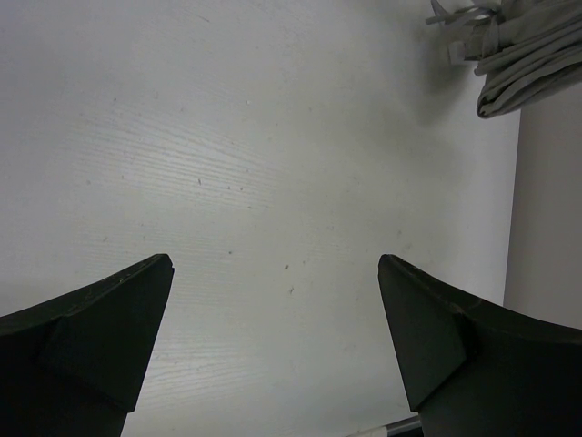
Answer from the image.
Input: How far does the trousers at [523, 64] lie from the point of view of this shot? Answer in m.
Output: 0.444
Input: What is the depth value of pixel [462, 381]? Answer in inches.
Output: 3.1
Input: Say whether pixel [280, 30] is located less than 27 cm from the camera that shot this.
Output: Nope.
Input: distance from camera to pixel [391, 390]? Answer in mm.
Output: 499
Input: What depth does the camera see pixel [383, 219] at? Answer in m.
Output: 0.475
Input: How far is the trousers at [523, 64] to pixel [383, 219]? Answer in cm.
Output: 26.1
